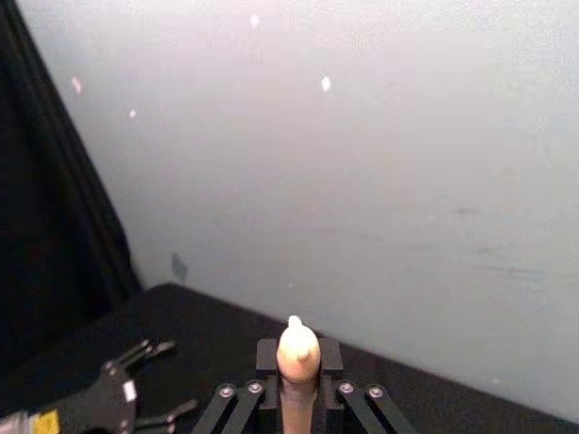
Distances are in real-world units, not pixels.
need distance pixel <542, 304> to pixel <77, 247>
Round it. -> 93 cm.
camera to pixel <542, 304> distance pls
Round it. -> 39 cm.
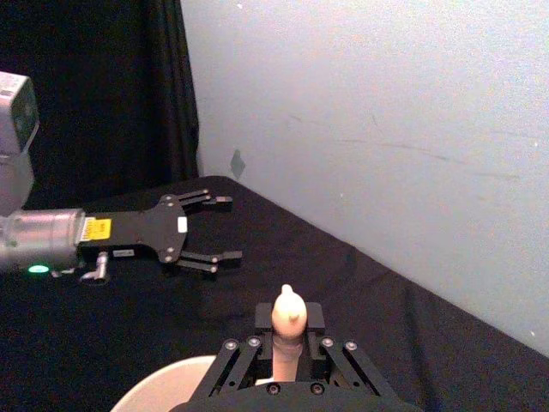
need distance pixel <418, 382> to pixel <47, 97>
Round it. -> 87 cm.
camera to pixel <403, 251> distance pls
Round it. -> 47 cm.
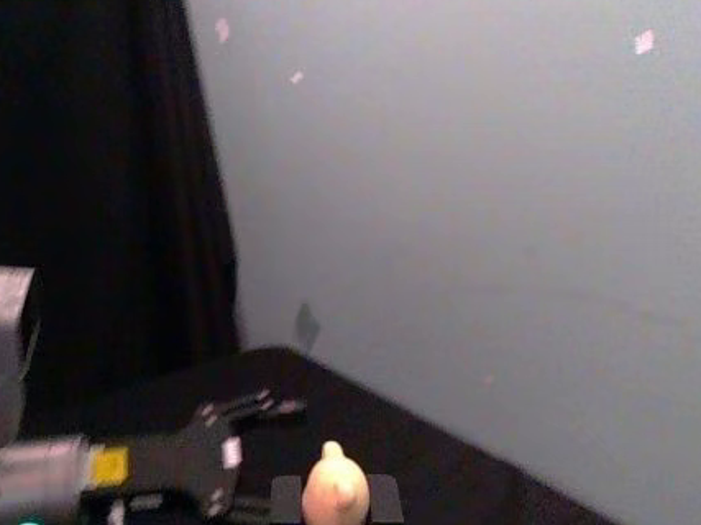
need distance pixel <471, 514> to pixel <212, 246>
Round it. -> 62 cm.
camera to pixel <224, 309> distance pls
Round it. -> 105 cm.
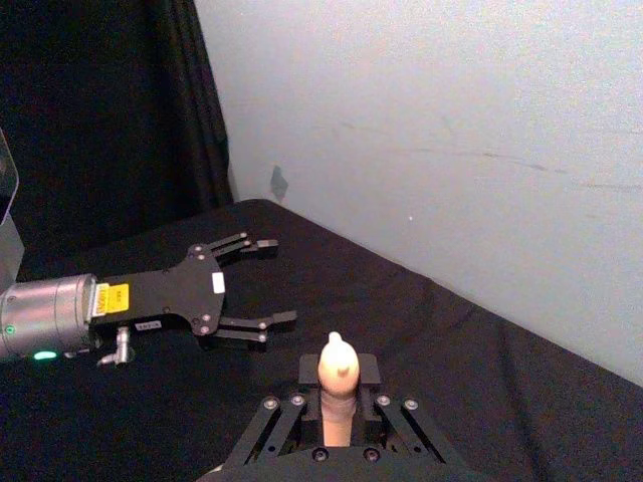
need distance pixel <513, 369> to pixel <361, 300>
Round it. -> 19 cm.
camera to pixel <303, 273> distance pls
Round it. -> 56 cm.
